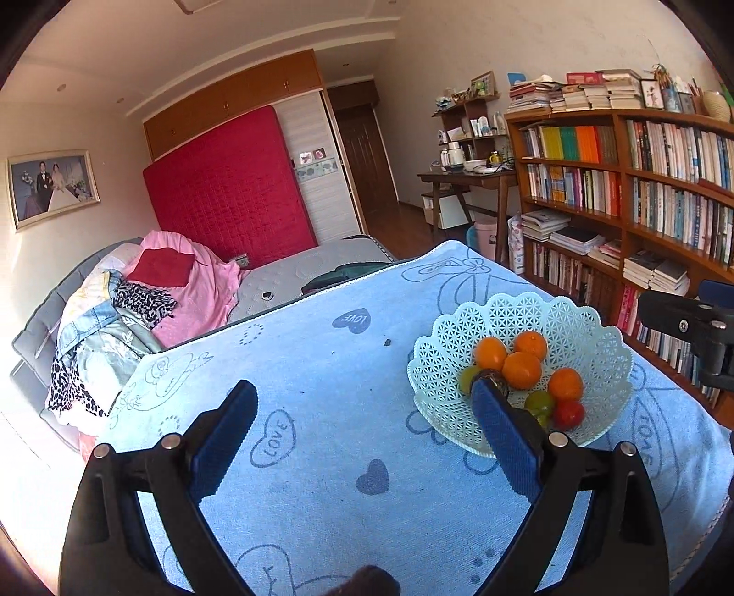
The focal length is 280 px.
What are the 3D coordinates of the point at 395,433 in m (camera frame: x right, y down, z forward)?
(0.030, 0.129, 0.256)

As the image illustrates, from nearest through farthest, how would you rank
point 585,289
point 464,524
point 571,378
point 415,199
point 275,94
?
1. point 464,524
2. point 571,378
3. point 585,289
4. point 275,94
5. point 415,199

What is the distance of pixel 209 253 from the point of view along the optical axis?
2034mm

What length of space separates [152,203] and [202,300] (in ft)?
7.54

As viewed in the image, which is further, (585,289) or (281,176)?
(281,176)

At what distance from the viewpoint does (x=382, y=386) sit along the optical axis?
317mm

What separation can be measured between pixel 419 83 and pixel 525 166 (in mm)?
2135

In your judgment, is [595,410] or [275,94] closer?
[595,410]

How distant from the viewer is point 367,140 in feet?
16.08

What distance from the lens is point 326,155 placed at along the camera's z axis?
10.108ft

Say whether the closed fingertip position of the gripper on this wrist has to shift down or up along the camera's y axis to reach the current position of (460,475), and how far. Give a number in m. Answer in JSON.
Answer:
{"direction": "down", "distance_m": 0.111}

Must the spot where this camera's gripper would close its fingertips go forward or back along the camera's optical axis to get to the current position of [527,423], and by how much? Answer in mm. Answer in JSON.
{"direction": "back", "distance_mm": 55}

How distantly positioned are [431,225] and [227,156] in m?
2.43

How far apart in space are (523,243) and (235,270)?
2.15 m

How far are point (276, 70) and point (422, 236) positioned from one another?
2.78 metres

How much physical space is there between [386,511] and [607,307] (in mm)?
1581

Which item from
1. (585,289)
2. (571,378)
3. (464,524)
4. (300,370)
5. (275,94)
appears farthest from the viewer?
(275,94)

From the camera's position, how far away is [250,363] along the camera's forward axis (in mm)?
423

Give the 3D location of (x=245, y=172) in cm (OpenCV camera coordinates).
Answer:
(-129.0, -141.0, 263.7)

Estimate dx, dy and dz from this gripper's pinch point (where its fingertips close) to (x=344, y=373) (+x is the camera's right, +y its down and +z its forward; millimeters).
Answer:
(-25, 56, 222)

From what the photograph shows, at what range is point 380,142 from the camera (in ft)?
16.30

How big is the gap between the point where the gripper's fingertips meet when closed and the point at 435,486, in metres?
0.15

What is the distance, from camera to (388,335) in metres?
0.39

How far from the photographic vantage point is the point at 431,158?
3168 millimetres

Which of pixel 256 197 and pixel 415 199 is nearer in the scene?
pixel 256 197

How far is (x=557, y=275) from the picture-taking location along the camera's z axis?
58.96 inches

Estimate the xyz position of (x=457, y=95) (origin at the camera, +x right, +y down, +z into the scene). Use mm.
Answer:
(767, -1718, 1780)
